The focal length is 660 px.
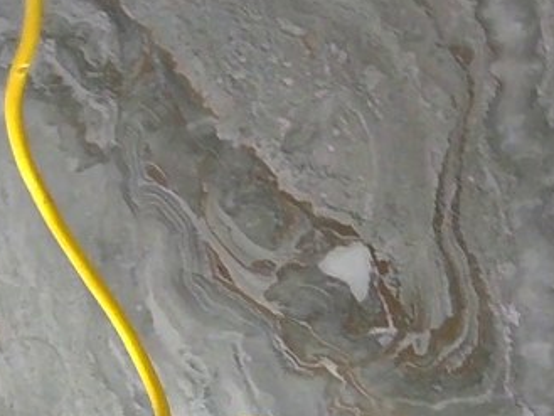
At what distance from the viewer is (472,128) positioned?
0.25m

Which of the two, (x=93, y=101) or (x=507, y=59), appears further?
(x=93, y=101)

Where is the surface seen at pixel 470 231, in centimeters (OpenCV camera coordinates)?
(6.8, 0.8, 23.7)

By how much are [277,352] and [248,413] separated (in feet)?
0.08

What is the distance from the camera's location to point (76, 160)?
0.987 feet

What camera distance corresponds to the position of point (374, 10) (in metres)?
0.27

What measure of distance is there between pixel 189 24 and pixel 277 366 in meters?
0.16

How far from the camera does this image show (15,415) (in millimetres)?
278

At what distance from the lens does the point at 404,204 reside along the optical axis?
247mm

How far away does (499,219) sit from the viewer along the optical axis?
0.24 metres

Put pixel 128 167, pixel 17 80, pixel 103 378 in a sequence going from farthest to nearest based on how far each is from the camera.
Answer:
pixel 17 80 → pixel 128 167 → pixel 103 378

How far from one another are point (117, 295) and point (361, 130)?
4.82 inches

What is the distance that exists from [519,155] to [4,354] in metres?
0.23

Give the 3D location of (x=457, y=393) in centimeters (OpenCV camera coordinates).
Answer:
(6.0, 6.2, 22.6)

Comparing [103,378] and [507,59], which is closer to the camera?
[507,59]

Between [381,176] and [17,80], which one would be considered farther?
[17,80]

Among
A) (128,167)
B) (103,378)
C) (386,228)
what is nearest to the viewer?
(386,228)

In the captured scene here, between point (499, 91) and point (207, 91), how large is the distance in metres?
0.12

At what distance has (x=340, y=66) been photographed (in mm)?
269

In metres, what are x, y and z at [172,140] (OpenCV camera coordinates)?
(-0.046, -0.030, 0.286)

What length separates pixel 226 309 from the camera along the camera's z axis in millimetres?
259

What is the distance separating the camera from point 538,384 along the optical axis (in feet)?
0.72

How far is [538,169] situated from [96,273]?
180 millimetres
